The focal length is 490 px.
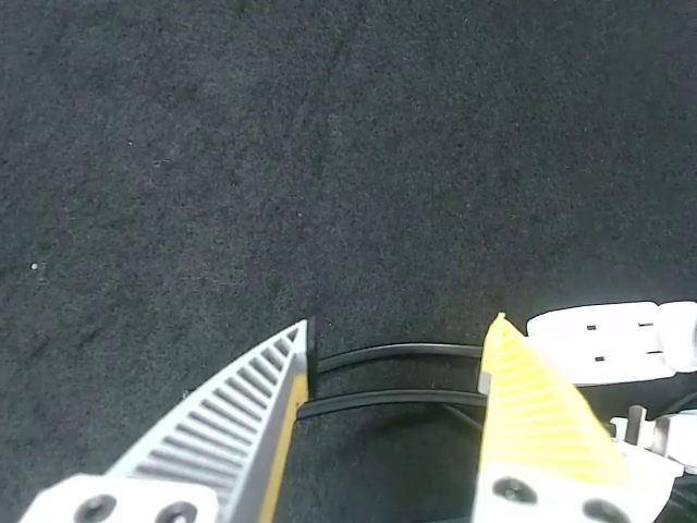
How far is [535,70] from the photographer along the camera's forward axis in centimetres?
25.1

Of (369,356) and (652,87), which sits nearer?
(369,356)

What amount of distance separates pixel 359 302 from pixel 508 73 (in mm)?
141

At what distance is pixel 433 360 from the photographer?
0.653 feet

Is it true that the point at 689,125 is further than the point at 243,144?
Yes

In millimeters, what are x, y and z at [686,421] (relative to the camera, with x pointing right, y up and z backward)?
(133, -63, -188)

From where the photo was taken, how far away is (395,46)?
0.245 meters

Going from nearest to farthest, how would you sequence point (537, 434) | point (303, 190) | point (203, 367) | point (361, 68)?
point (537, 434)
point (203, 367)
point (303, 190)
point (361, 68)

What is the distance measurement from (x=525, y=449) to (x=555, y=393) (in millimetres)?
18

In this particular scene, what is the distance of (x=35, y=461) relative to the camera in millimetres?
171

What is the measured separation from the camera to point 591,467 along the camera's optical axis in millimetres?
81

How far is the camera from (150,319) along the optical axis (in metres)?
0.190

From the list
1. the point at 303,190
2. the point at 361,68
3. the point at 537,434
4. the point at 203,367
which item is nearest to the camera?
the point at 537,434

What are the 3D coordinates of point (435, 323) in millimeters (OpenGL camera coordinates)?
(40, -28, -204)

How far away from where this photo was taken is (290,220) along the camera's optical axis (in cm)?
20.9

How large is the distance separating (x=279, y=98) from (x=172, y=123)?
0.159 feet

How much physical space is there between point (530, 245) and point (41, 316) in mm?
201

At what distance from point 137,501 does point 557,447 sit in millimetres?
69

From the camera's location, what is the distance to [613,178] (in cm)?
23.7

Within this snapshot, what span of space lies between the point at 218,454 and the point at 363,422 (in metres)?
0.108

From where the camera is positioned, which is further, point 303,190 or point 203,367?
point 303,190

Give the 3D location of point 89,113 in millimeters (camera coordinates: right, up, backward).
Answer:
(-106, 60, -213)

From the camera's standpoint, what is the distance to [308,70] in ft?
0.767
